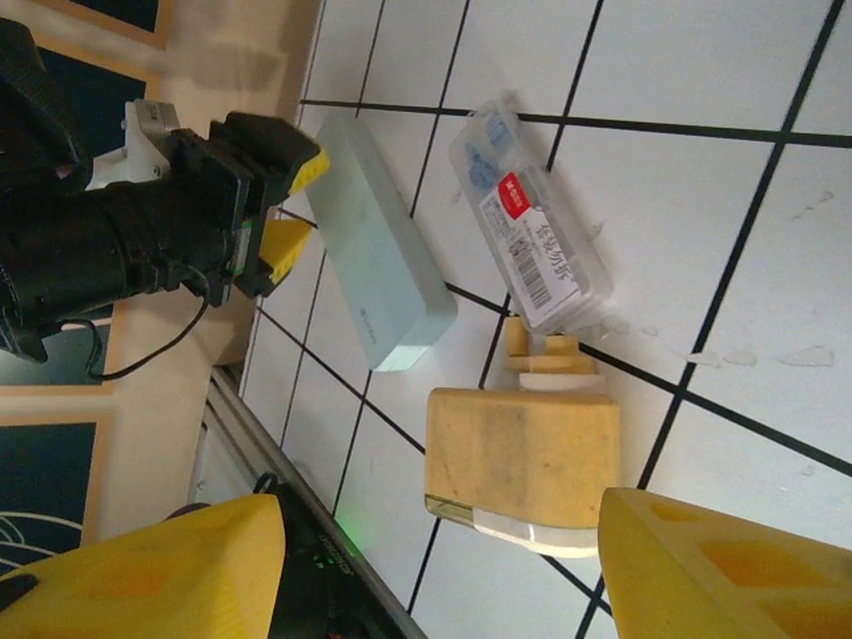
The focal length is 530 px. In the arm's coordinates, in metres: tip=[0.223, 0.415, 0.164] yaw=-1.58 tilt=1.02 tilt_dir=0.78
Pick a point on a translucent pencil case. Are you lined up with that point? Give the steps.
Translucent pencil case: at (530, 221)
Where the gripper would land if lowered vertically: (751, 463)
Error right in the picture ≈ -0.074 m
Error up in the picture ≈ 0.109 m
Picture right, in the arm's axes = (cos(yaw), sin(yaw)) = (cos(-1.58), sin(-1.58)) = (-0.009, -1.000)
Picture up, in the arm's axes = (-sin(yaw), cos(yaw)) = (1.000, -0.009)
Move = error right × picture right + error up × picture up = -0.074 × (-0.009, -1.000) + 0.109 × (1.000, -0.009) = (0.110, 0.073) m
Goal = tip + move = (0.223, 0.415) + (0.110, 0.073) = (0.333, 0.488) m
Length of the move = √(0.110² + 0.073²) = 0.132 m
Lined up (within 0.02 m)? 0.132 ≥ 0.02, so no
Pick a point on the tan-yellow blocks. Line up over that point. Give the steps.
Tan-yellow blocks: at (526, 459)
Where the gripper would land if lowered vertically: (751, 463)
Error right in the picture ≈ -0.064 m
Error up in the picture ≈ 0.001 m
Picture right, in the arm's axes = (cos(yaw), sin(yaw)) = (cos(-1.58), sin(-1.58)) = (-0.009, -1.000)
Picture up, in the arm's axes = (-sin(yaw), cos(yaw)) = (1.000, -0.009)
Move = error right × picture right + error up × picture up = -0.064 × (-0.009, -1.000) + 0.001 × (1.000, -0.009) = (0.002, 0.064) m
Goal = tip + move = (0.223, 0.415) + (0.002, 0.064) = (0.225, 0.479) m
Length of the move = √(0.002² + 0.064²) = 0.064 m
Lined up before the move (within 0.02 m)? 0.064 ≥ 0.02, so no
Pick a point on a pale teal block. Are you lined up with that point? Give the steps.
Pale teal block: at (380, 260)
Where the gripper would land if lowered vertically: (751, 463)
Error right in the picture ≈ -0.185 m
Error up in the picture ≈ 0.116 m
Picture right, in the arm's axes = (cos(yaw), sin(yaw)) = (cos(-1.58), sin(-1.58)) = (-0.009, -1.000)
Picture up, in the arm's axes = (-sin(yaw), cos(yaw)) = (1.000, -0.009)
Move = error right × picture right + error up × picture up = -0.185 × (-0.009, -1.000) + 0.116 × (1.000, -0.009) = (0.118, 0.184) m
Goal = tip + move = (0.223, 0.415) + (0.118, 0.184) = (0.341, 0.599) m
Length of the move = √(0.118² + 0.184²) = 0.219 m
Lined up (within 0.02 m)? 0.219 ≥ 0.02, so no
